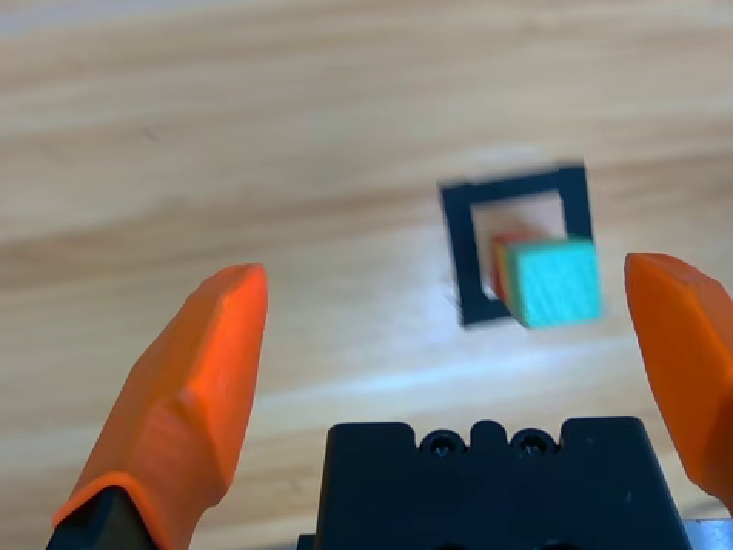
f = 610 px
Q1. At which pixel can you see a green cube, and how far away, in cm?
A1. (x=558, y=281), 30.2 centimetres

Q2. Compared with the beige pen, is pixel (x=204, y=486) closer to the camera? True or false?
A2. No beige pen in view

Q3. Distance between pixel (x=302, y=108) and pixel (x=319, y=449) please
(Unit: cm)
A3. 24.1

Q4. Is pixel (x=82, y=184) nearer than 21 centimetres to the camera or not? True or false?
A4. False

